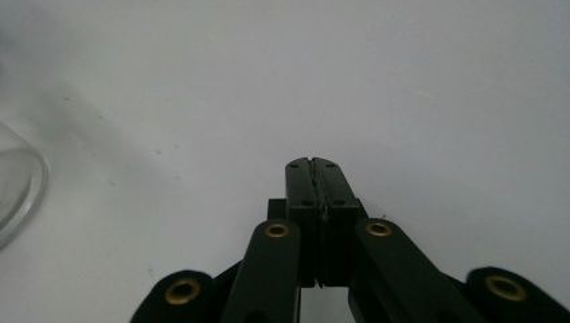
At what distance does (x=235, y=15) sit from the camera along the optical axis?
0.23 m

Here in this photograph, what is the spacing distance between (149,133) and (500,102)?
195 millimetres

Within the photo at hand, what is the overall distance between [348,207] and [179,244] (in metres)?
0.08

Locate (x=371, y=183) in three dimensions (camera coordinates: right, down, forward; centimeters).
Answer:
(4.0, 1.0, 13.5)

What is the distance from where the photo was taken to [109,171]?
15.1 centimetres

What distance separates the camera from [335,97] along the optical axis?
0.17m

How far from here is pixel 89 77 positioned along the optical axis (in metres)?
0.20

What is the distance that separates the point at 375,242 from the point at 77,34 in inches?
10.89

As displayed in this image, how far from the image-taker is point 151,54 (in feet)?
0.68

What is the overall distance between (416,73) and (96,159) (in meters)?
0.19

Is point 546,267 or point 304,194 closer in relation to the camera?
point 304,194

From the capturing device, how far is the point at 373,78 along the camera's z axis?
17.6 cm

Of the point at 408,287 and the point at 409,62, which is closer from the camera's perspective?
the point at 408,287

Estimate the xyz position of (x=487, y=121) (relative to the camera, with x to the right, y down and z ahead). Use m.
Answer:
(0.106, -0.021, 0.151)

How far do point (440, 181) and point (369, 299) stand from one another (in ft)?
0.29

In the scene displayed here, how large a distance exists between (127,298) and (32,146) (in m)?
0.12

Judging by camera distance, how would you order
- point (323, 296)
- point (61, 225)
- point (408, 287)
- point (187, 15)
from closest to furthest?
1. point (408, 287)
2. point (323, 296)
3. point (61, 225)
4. point (187, 15)

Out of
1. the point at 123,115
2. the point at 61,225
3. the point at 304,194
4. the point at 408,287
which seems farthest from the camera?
the point at 123,115

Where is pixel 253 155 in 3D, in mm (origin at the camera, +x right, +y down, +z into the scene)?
(-16, -3, 150)

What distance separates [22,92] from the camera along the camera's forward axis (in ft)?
0.64

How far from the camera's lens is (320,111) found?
0.537ft

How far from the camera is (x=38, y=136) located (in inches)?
6.69

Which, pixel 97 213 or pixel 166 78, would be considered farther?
pixel 166 78
